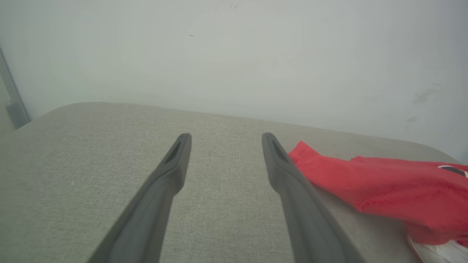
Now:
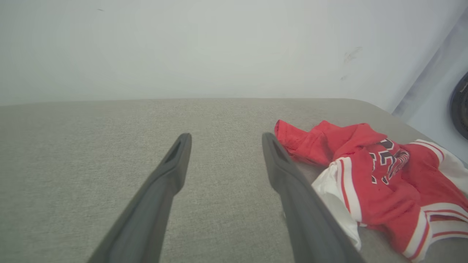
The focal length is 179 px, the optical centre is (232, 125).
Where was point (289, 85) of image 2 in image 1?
[348, 119]
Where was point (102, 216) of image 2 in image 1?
[193, 210]
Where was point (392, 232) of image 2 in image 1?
out of view
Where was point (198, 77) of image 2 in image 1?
[260, 101]
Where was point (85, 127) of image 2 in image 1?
[174, 131]
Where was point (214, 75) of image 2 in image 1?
[276, 100]
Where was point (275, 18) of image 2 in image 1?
[344, 53]
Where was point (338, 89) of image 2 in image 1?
[403, 130]
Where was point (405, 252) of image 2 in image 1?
out of view
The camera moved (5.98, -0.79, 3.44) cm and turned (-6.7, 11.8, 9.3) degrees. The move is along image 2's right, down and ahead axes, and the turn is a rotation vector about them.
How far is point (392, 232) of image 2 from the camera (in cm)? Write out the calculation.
Match in image 1: out of view, so can't triangulate
Depth ≈ 19.2 cm
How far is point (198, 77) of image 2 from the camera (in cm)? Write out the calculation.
Match in image 1: (260, 101)
Lens distortion: small
Corrected for the turn = (260, 101) rotated by (6.7, -11.8, -9.3) degrees = (217, 78)
Disparity in x = 217 - 198 = 19 px
Pixels from centre = 217 - 232 = -15 px
Depth = (focal length · move right - pixels from centre · move ahead) / disparity = (179 · 5.98 - (-15) · 3.44) / 19 = (1070.42 - (-51.6)) / 19 = 1122.02 / 19 = 59.1 cm
